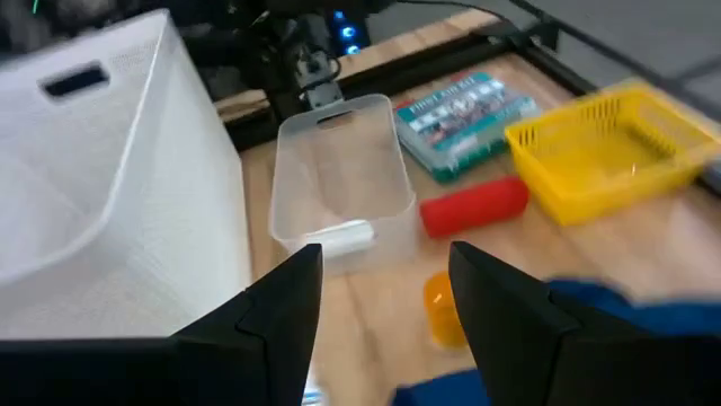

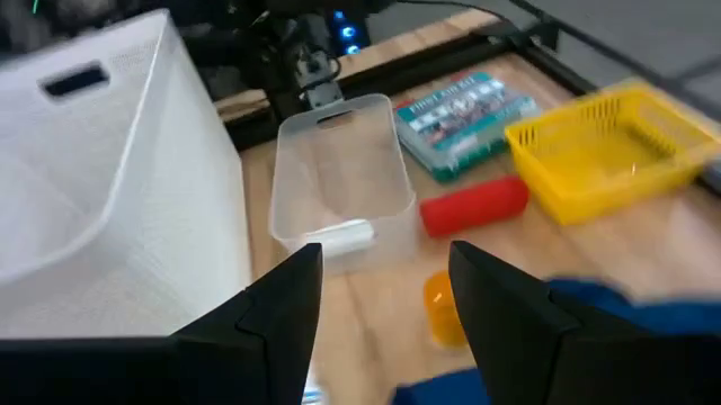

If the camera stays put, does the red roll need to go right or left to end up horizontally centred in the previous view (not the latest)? left
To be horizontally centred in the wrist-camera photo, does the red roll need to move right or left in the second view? left
